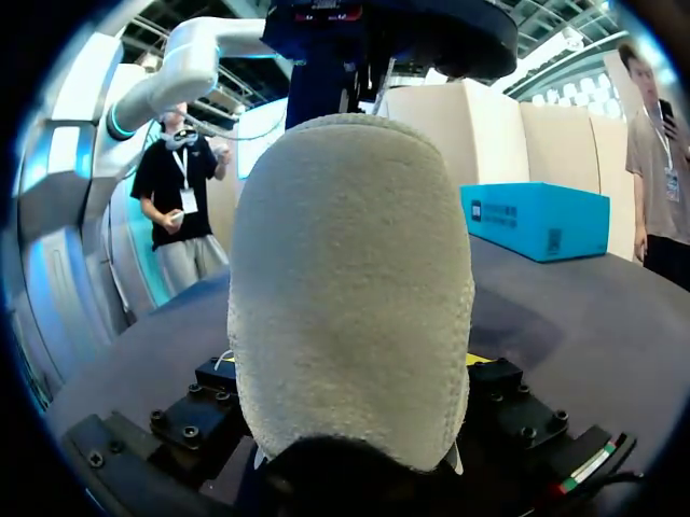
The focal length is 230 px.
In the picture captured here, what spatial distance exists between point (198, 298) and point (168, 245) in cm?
82.4

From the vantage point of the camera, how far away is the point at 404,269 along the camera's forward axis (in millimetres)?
49

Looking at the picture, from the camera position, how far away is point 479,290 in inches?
9.80

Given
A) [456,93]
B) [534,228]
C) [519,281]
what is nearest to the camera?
[519,281]

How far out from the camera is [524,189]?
1.057 feet

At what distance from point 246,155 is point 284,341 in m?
2.106

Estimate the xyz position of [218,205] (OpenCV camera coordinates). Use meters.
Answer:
(-1.397, -0.595, 1.873)

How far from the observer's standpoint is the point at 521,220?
1.149 ft

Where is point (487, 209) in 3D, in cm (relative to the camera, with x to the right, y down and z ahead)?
(30.9, -13.5, 47.5)

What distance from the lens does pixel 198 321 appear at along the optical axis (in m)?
0.216

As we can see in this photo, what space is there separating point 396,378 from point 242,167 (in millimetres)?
2145

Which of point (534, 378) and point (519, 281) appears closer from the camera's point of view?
point (534, 378)

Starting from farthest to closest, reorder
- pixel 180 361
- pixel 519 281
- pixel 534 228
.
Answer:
pixel 534 228 → pixel 519 281 → pixel 180 361

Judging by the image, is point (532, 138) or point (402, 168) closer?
point (402, 168)

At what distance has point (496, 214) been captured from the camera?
438 mm

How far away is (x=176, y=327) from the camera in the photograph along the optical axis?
20.0 cm

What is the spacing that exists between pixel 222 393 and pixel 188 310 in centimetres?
26.2

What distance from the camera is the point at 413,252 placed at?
1.97 inches

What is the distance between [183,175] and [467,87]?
194.2cm

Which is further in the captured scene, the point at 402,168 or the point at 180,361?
the point at 180,361

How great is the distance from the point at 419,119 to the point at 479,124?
482mm

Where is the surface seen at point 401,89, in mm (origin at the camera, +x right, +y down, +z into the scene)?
(354, -1494, 1485)

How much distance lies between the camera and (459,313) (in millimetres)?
52
